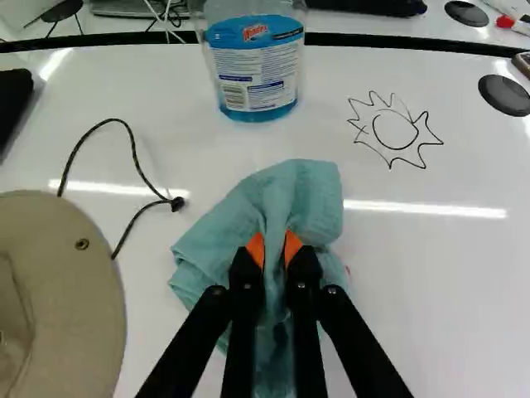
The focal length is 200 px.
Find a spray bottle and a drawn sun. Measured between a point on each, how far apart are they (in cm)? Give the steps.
Spray bottle: pixel (252, 66), depth: about 20.6 cm
Drawn sun: pixel (394, 133), depth: about 27.2 cm
Offset in the image plane: about 19.5 cm
Depth offset = 27.2 - 20.6 = 6.6 cm
Straight-line distance = sqrt(offset in the image plane^2 + depth offset^2) = sqrt(19.5^2 + 6.6^2) = 20.6 cm
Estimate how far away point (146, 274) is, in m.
0.208
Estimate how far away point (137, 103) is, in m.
0.293
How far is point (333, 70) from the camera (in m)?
0.316
